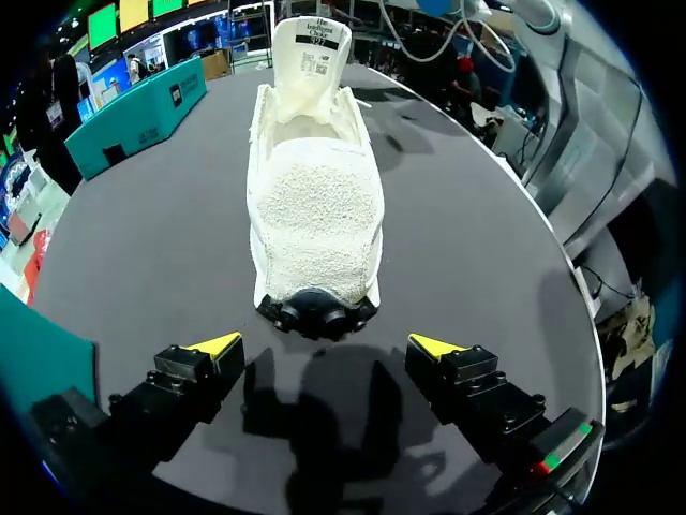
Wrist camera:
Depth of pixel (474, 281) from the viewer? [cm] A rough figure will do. 18 centimeters
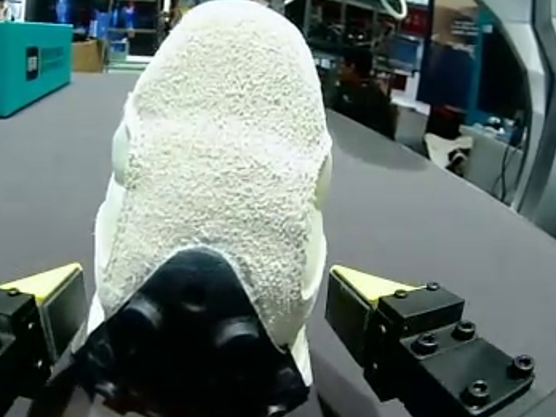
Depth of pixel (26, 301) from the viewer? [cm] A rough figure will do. 6 centimeters
